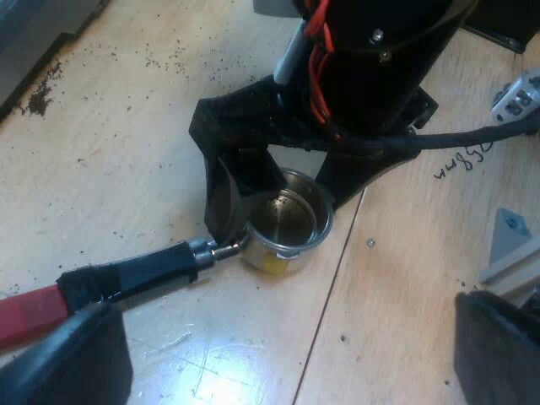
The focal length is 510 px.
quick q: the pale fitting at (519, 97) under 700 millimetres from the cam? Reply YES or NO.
YES

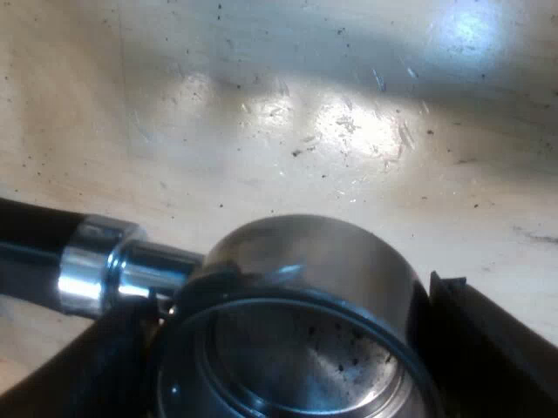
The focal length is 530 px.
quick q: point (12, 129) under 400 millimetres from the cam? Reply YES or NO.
YES

